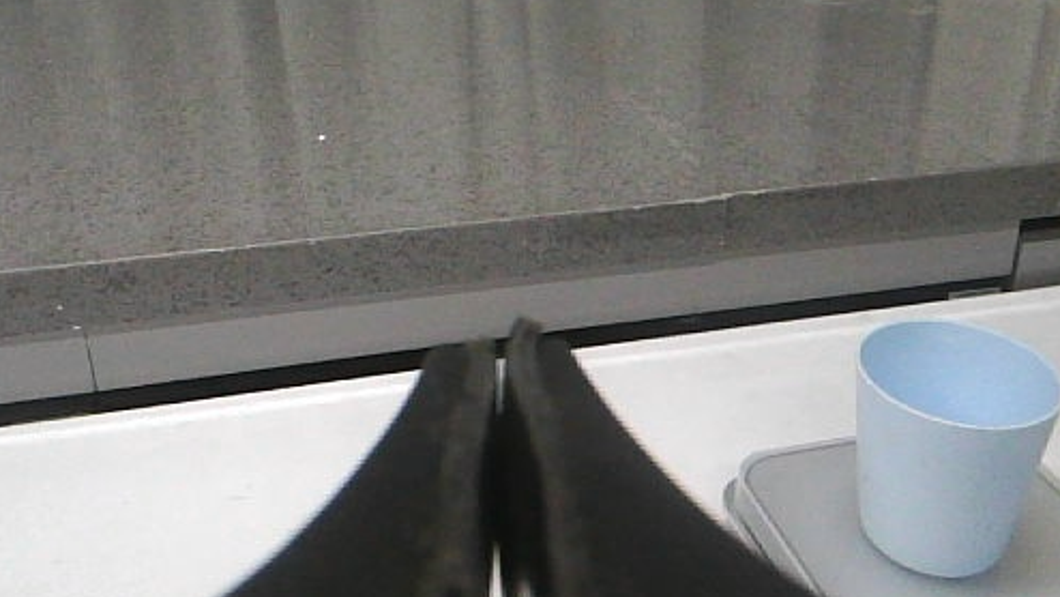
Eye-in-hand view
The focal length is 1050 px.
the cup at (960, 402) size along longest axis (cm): 10.0
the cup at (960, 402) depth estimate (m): 0.447
